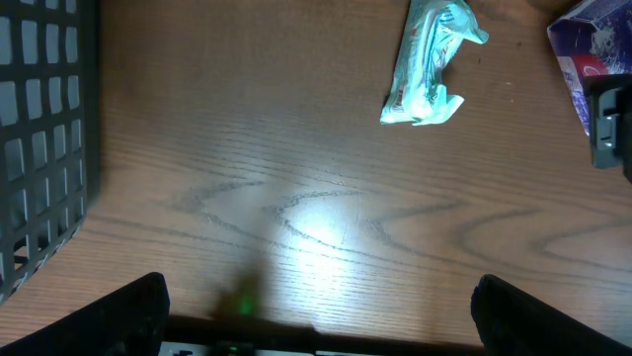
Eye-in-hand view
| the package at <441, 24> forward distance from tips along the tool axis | 202 mm |
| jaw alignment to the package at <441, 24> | right 95 mm / up 71 mm |
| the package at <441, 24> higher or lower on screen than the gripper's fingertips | higher |
